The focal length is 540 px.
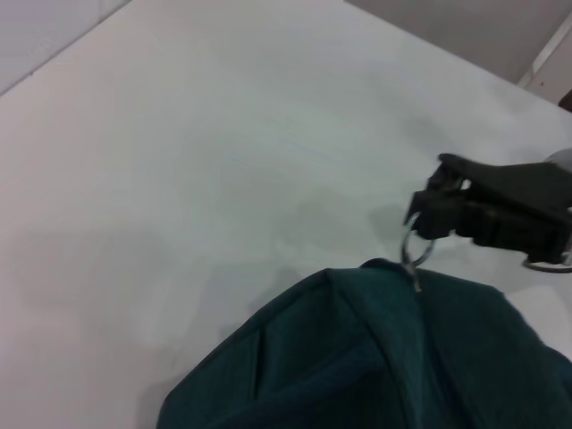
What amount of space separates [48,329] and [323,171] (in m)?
0.273

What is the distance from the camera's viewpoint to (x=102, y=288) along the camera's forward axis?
1.214ft

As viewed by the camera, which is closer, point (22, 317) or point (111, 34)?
point (22, 317)

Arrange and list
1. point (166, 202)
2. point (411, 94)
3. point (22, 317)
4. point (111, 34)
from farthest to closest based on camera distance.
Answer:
point (411, 94) > point (111, 34) > point (166, 202) > point (22, 317)

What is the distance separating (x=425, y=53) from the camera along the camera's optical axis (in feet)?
2.298

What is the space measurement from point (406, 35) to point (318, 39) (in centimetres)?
13.7

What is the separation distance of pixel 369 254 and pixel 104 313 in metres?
0.220

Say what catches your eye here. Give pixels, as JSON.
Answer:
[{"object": "bag", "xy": [374, 357]}, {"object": "ring", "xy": [414, 250]}]

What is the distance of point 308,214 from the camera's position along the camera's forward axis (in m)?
0.470

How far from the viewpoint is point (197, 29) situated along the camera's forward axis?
0.580 metres

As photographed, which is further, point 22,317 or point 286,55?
point 286,55

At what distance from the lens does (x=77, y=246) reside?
0.383 m

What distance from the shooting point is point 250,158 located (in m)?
0.490

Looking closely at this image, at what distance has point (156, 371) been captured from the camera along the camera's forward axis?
0.347 metres

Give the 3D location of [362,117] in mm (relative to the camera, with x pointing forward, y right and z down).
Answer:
(580, 87, -106)

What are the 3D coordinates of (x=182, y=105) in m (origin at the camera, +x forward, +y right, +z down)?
(0.504, -0.090, -0.103)

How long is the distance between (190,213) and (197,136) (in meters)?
0.088

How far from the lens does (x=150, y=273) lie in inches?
15.26
